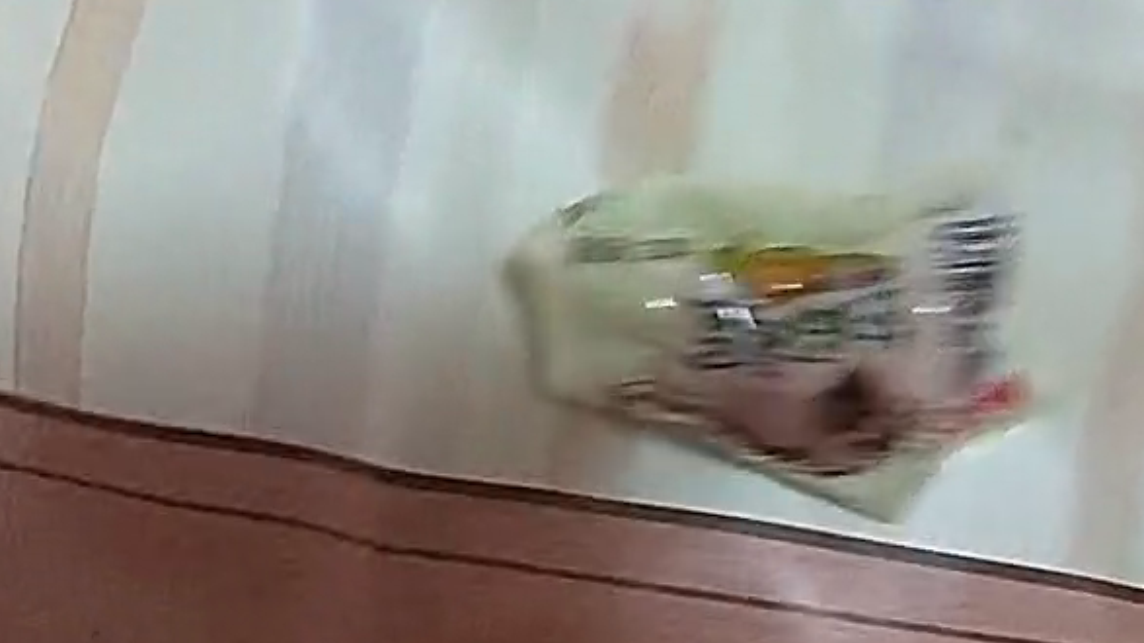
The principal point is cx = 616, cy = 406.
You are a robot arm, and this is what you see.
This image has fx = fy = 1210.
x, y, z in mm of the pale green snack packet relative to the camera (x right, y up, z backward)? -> 19, 14, -167
